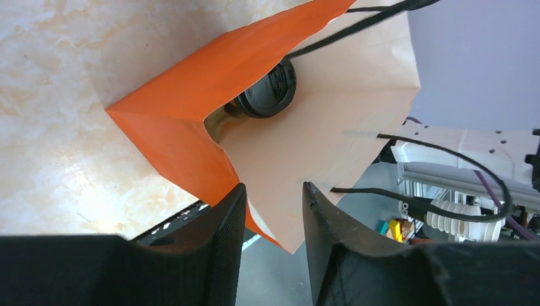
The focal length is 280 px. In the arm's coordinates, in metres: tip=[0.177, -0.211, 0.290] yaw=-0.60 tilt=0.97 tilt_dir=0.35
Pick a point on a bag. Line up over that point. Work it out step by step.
Bag: at (316, 145)
Going straight down, the gripper lands at: (143, 147)
Gap right in the image ~ 0.133 m
Gap up in the image ~ 0.007 m
Image right, in the arm's axes = (cos(yaw), sin(yaw)) = (cos(-0.60), sin(-0.60)) = (0.825, -0.565)
Image up, in the arm's axes = (-sin(yaw), cos(yaw)) = (0.565, 0.825)
Move = gap right * image right + gap up * image up = 0.133 * (0.825, -0.565) + 0.007 * (0.565, 0.825) = (0.114, -0.069) m
Target = tip + move = (0.177, -0.211) + (0.114, -0.069) = (0.291, -0.280) m
Length of the move = sqrt(0.114**2 + (-0.069)**2) = 0.133 m
Already lined up (within 0.02 m)? 0.133 >= 0.02, so no
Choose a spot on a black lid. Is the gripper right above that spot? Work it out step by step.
Black lid: at (265, 99)
Going straight down, the gripper lands at: (143, 147)
Gap right in the image ~ 0.122 m
Gap up in the image ~ 0.059 m
Image right, in the arm's axes = (cos(yaw), sin(yaw)) = (cos(-0.60), sin(-0.60)) = (0.825, -0.565)
Image up, in the arm's axes = (-sin(yaw), cos(yaw)) = (0.565, 0.825)
Move = gap right * image right + gap up * image up = 0.122 * (0.825, -0.565) + 0.059 * (0.565, 0.825) = (0.134, -0.020) m
Target = tip + move = (0.177, -0.211) + (0.134, -0.020) = (0.311, -0.231) m
Length of the move = sqrt(0.134**2 + (-0.020)**2) = 0.135 m
Lined up (within 0.02 m)? 0.135 >= 0.02, so no
